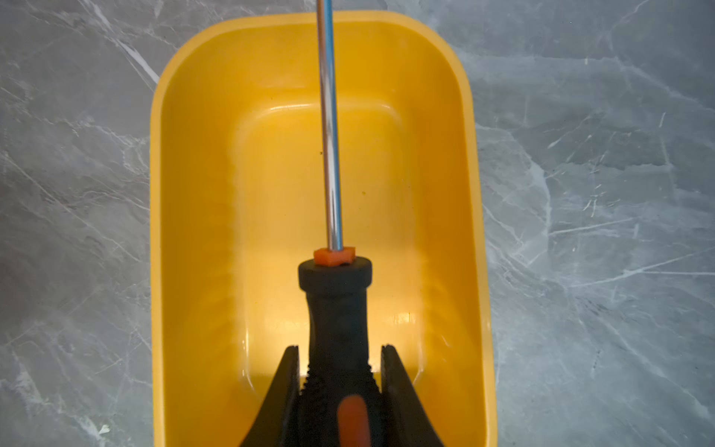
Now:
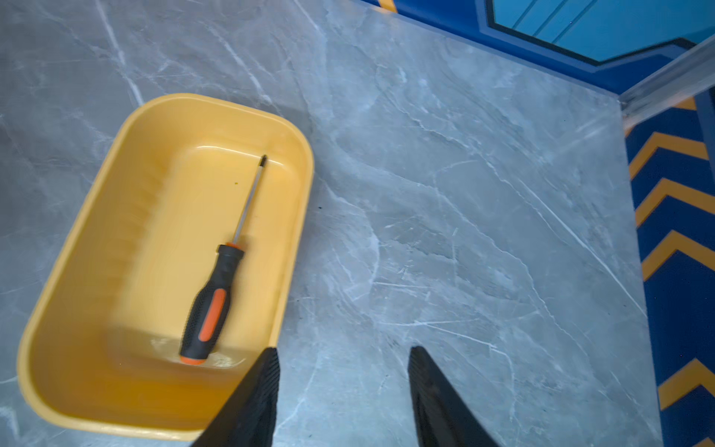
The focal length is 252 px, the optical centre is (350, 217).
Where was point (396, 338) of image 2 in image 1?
[601, 301]
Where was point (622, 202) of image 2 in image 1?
out of view
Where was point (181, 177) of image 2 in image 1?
[246, 165]
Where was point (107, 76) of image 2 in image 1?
[96, 51]
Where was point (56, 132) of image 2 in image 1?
[74, 154]
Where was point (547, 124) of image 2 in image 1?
out of view
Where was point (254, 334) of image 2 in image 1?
[410, 342]
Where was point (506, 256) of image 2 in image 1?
out of view
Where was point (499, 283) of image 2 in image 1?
out of view
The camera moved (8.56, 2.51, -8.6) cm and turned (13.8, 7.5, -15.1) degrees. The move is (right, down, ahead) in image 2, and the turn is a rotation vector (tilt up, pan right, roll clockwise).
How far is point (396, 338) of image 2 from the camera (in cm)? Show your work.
Same point in image 1: (601, 301)
Lens distortion: small, but non-square pixels can throw off triangulation
Depth ≈ 26.9 cm
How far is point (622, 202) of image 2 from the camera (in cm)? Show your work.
Same point in image 1: out of view, so can't triangulate
Depth ≈ 37.2 cm
